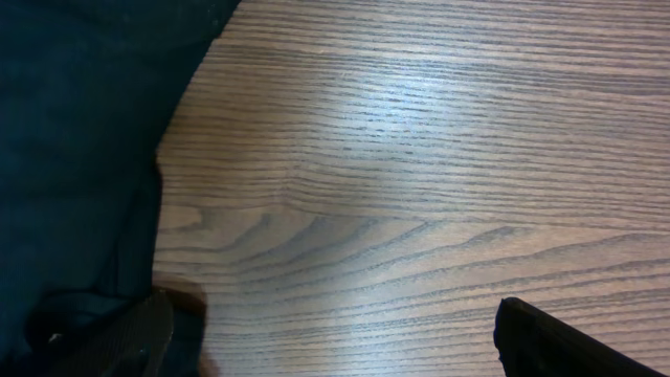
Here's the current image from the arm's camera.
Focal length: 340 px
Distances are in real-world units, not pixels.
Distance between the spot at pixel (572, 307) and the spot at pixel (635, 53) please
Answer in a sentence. From the spot at pixel (572, 307) to the spot at pixel (635, 53) it is 6.1 inches.
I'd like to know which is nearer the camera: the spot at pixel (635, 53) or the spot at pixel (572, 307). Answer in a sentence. Of the spot at pixel (635, 53) and the spot at pixel (572, 307), nearest the camera position is the spot at pixel (635, 53).
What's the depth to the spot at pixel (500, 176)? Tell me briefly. The spot at pixel (500, 176) sits 7.8 inches from the camera.
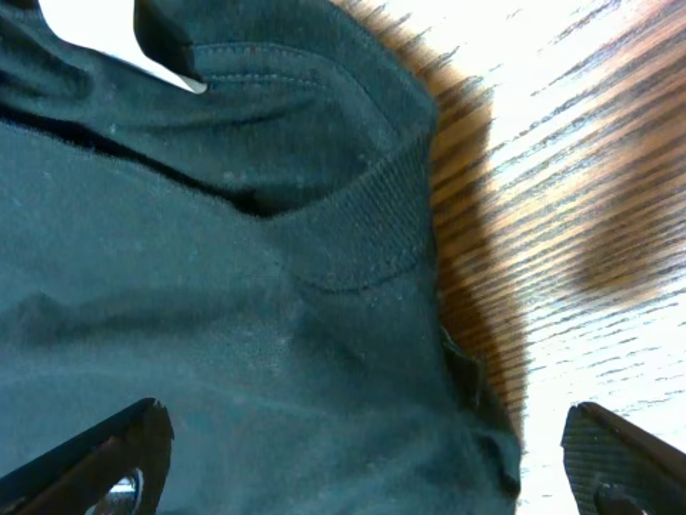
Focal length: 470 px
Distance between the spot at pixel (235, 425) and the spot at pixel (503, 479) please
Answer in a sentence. From the spot at pixel (235, 425) to the spot at pixel (503, 479) it is 3.7 inches.
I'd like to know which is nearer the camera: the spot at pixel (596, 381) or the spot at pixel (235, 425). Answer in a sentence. Of the spot at pixel (596, 381) and the spot at pixel (235, 425), nearest the camera position is the spot at pixel (596, 381).
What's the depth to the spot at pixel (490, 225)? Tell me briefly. The spot at pixel (490, 225) sits 4.5 inches from the camera.
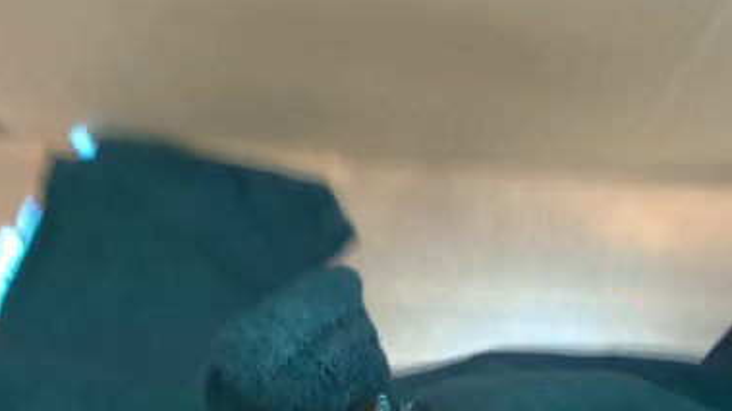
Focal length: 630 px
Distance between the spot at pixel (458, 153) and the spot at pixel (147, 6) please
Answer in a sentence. From the spot at pixel (458, 153) to the spot at pixel (147, 6) it is 13.0 inches.
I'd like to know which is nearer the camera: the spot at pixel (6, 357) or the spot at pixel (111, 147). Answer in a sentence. Of the spot at pixel (6, 357) and the spot at pixel (111, 147), nearest the camera position is the spot at pixel (6, 357).
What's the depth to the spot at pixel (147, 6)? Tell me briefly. The spot at pixel (147, 6) sits 19.9 inches from the camera.
